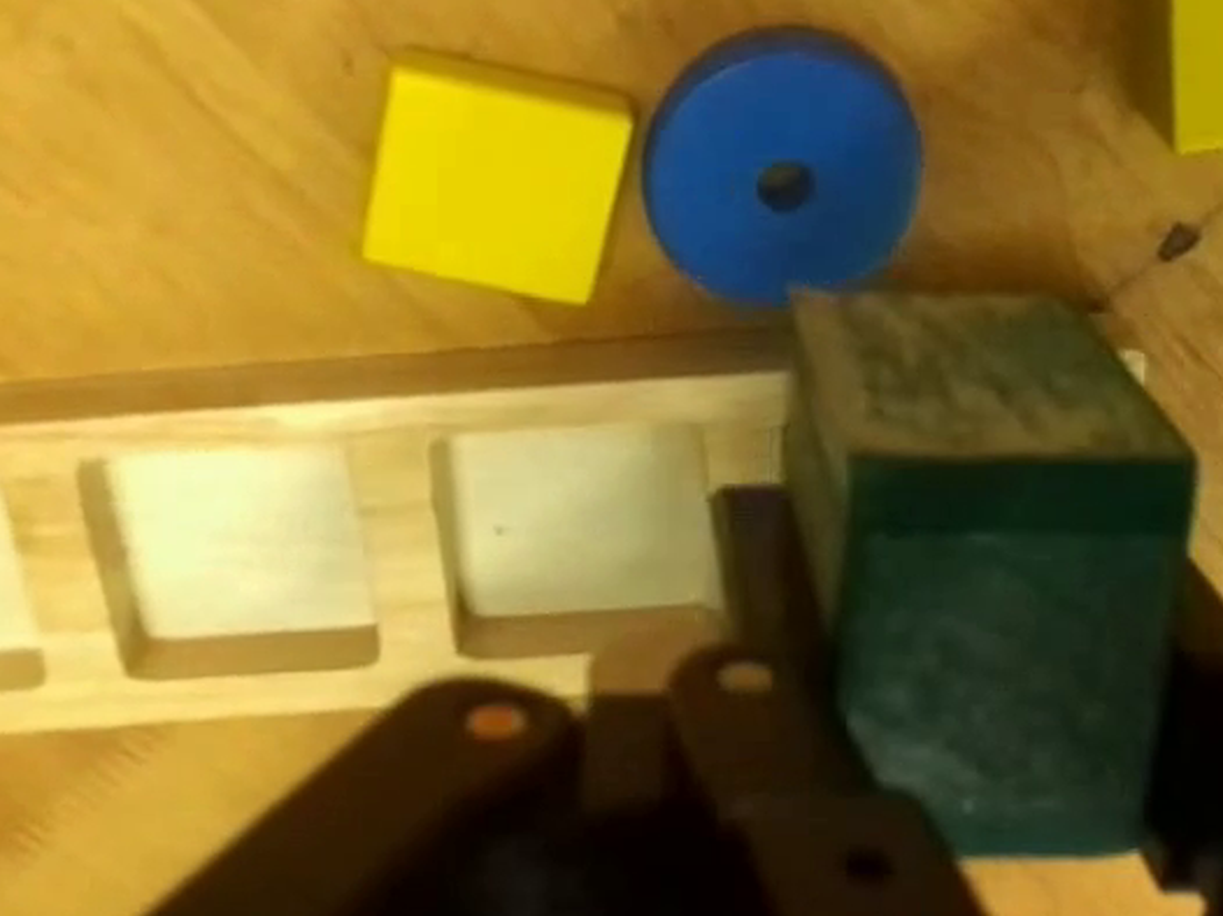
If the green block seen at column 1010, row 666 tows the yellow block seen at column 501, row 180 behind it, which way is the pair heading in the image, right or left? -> Right.
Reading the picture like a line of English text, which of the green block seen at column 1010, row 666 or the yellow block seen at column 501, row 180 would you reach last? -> The green block.
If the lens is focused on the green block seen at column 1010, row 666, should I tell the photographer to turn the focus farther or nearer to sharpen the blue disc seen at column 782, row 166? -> Farther.
